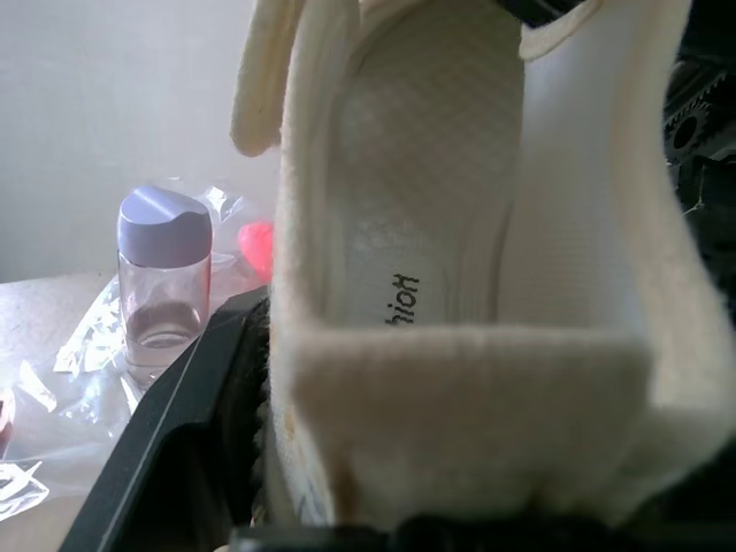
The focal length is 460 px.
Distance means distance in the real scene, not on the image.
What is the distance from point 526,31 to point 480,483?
87 millimetres

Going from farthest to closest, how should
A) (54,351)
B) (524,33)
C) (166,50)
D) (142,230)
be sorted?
1. (166,50)
2. (54,351)
3. (142,230)
4. (524,33)

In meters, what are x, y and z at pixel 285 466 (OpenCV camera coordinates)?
(-0.011, 0.026, 0.061)

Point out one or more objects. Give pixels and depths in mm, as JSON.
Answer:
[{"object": "lilac cap", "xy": [165, 235], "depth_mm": 265}]

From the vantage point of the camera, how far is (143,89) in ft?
1.680

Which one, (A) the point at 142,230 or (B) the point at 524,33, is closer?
(B) the point at 524,33

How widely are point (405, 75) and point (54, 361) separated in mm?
323

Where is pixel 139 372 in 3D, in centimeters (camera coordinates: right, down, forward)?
(-14.9, 6.2, 29.5)

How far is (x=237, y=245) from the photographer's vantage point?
0.386 meters

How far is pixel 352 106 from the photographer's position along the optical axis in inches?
3.84

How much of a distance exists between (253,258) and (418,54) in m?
0.310

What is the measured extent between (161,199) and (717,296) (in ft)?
0.881

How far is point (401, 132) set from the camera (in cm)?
10.0

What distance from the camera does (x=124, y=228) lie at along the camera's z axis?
258mm

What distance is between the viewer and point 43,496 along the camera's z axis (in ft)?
0.790

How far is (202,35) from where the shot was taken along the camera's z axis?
0.520 m

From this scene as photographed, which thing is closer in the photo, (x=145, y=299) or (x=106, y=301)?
(x=145, y=299)

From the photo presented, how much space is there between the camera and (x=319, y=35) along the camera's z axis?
7.0cm
